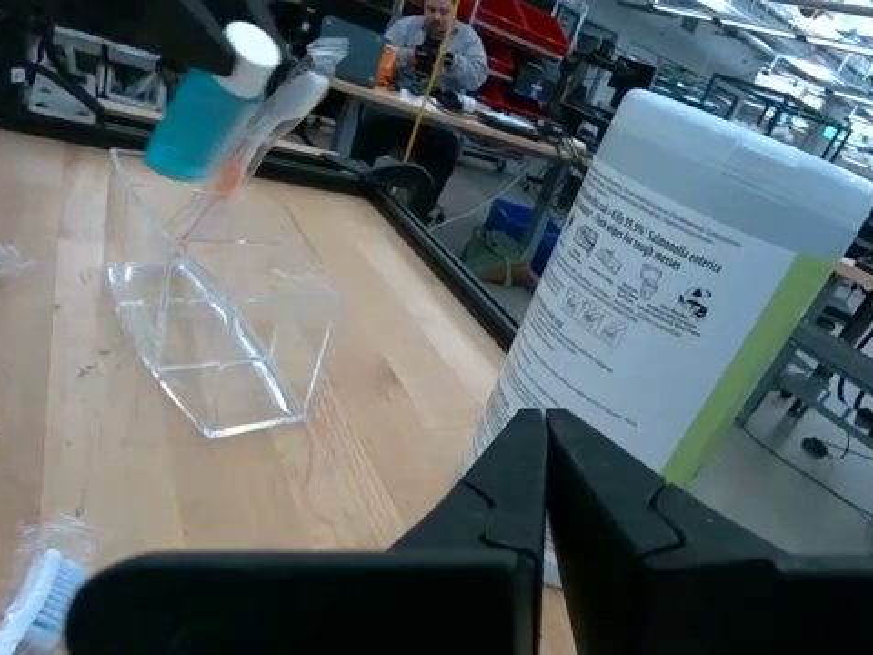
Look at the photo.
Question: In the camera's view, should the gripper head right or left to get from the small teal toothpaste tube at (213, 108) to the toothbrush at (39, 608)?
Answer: left

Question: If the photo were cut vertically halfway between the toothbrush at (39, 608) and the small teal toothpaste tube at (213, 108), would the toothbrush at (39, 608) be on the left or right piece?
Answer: left

